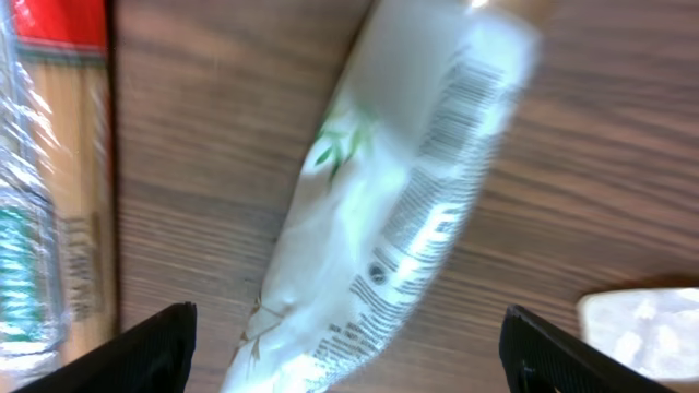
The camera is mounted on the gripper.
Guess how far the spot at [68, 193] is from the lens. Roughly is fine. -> 14 cm
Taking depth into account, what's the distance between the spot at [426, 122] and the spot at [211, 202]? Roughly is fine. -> 11 cm
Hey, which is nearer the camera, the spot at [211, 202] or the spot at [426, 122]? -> The spot at [426, 122]
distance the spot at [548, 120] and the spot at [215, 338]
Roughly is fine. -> 19 cm
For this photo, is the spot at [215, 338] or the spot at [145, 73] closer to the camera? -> The spot at [145, 73]
